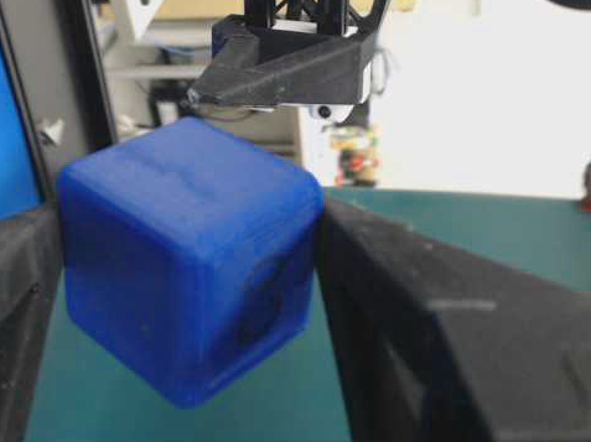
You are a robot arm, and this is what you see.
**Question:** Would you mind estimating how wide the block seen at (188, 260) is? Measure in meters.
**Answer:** Somewhere near 0.054 m.

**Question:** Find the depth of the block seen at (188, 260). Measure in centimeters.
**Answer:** Depth: 13.0 cm.

